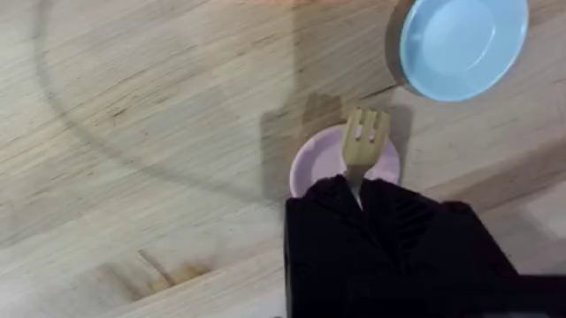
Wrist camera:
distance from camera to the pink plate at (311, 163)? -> 22.9 centimetres
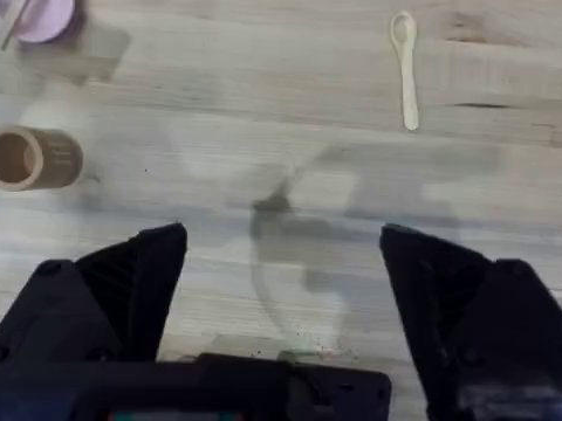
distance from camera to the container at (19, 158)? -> 40.7 centimetres
